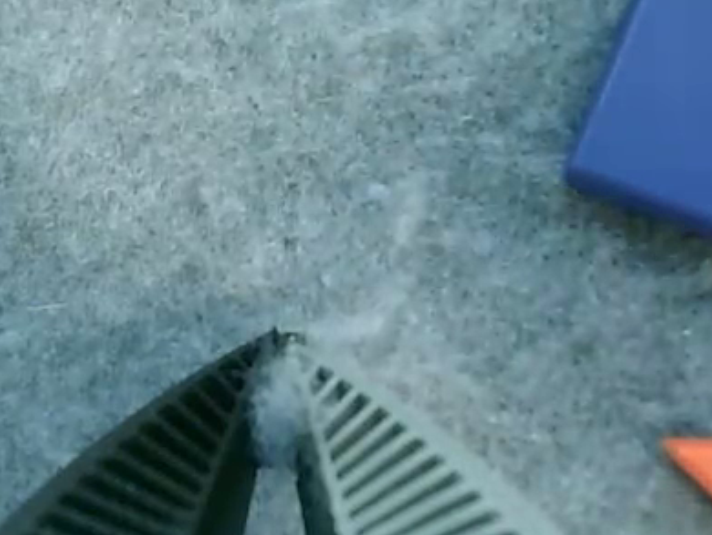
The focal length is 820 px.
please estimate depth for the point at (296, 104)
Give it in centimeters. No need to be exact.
14
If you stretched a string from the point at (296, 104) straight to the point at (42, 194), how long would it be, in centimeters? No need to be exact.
5
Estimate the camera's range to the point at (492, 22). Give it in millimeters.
134
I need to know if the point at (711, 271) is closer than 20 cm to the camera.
Yes
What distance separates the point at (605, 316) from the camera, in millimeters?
129
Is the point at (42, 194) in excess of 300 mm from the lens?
No
